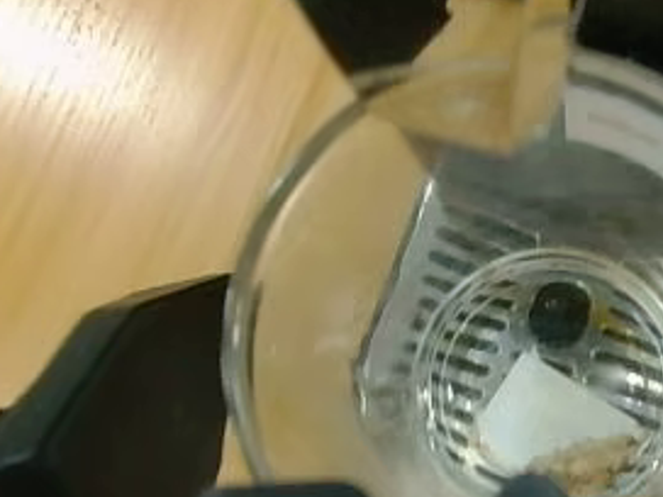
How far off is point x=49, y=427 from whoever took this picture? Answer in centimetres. 8.2
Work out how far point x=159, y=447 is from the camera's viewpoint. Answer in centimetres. 9.7
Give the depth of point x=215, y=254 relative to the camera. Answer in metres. 0.225
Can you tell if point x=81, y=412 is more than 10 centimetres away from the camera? No
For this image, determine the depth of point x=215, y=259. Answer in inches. 8.9
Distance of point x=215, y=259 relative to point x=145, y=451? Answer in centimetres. 13.3
